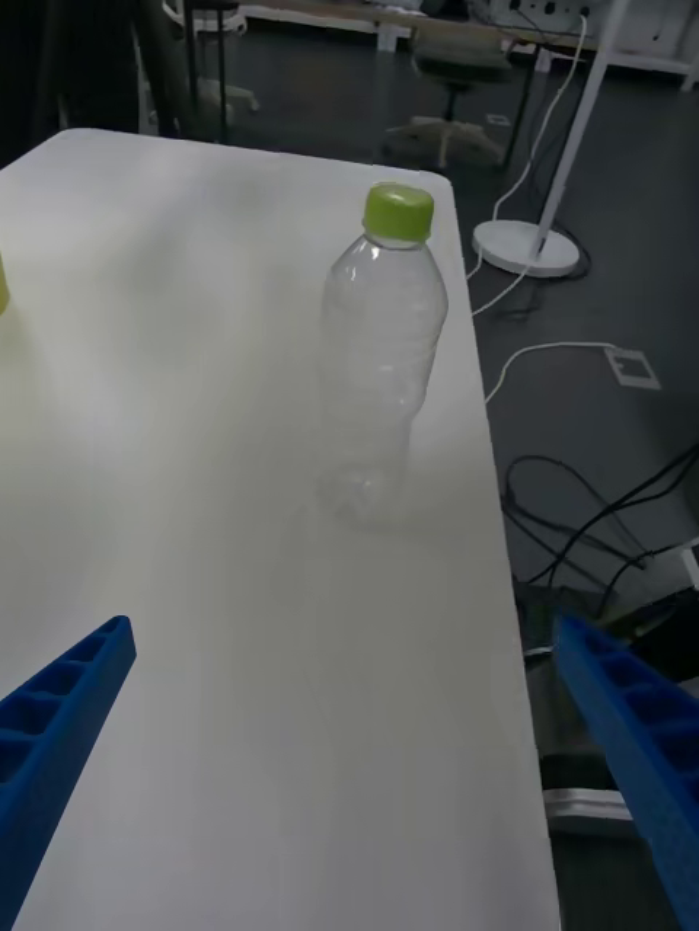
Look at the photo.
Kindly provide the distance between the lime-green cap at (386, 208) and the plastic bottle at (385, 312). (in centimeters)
approx. 4.5 cm
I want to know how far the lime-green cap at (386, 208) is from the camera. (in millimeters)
approx. 248 mm
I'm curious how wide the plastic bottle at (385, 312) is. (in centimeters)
approx. 6.0 cm
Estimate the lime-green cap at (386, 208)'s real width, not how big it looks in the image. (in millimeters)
approx. 30 mm
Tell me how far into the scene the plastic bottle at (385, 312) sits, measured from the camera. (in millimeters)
approx. 271 mm
